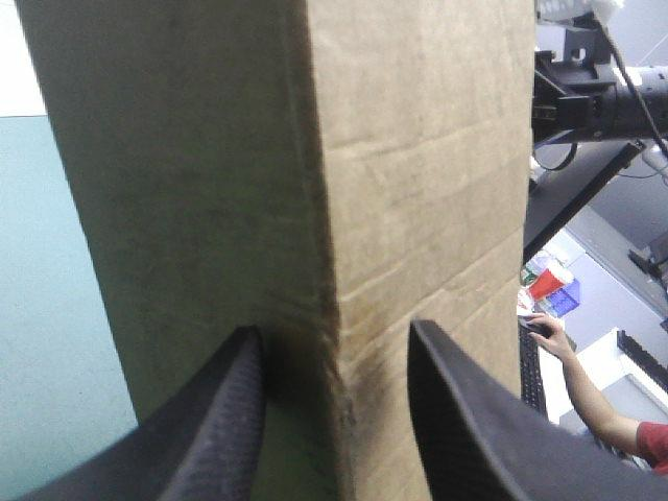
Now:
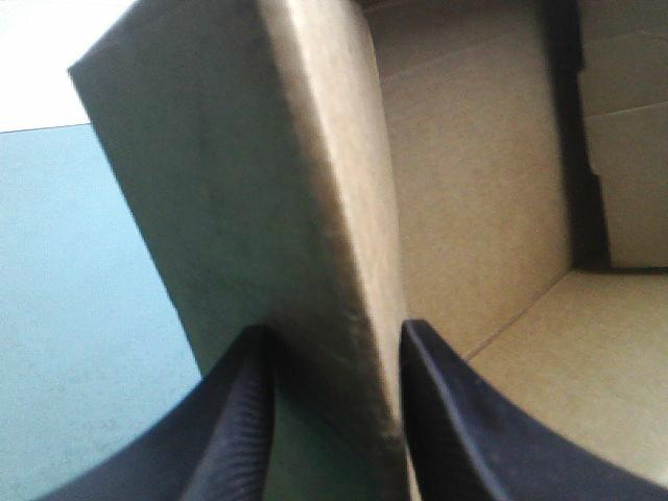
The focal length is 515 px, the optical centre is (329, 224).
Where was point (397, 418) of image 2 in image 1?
moved
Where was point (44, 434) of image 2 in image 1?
out of view
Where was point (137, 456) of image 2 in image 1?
on the gripper
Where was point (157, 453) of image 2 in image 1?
on the gripper
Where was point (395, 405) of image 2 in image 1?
moved
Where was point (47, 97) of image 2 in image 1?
out of view
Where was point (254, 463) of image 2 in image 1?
on the gripper
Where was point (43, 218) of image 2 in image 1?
out of view
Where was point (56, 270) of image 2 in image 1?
out of view
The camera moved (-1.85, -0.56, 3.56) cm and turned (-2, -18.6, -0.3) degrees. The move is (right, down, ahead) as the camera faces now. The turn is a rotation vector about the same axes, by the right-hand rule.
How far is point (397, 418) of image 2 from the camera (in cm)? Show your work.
Match in image 1: it moved, so can't triangulate
Estimated depth ≈ 10.1 cm
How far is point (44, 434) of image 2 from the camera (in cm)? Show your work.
Match in image 1: out of view, so can't triangulate
Estimated depth ≈ 34.9 cm
